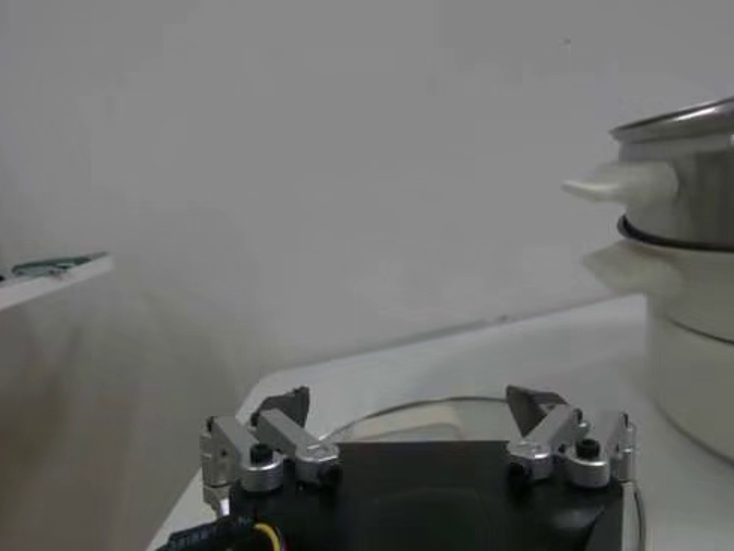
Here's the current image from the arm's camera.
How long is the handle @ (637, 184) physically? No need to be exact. 7 centimetres
